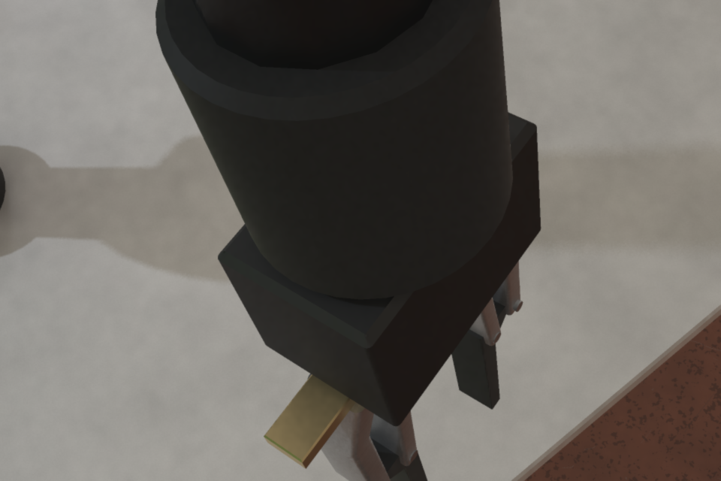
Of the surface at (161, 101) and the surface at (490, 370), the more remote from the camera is the surface at (161, 101).
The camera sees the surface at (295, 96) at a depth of 19 cm.
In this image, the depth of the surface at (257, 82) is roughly 19 cm.
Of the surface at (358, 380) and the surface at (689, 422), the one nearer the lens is the surface at (358, 380).
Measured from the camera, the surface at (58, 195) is 70 cm away.
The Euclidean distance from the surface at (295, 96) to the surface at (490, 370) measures 23 cm.
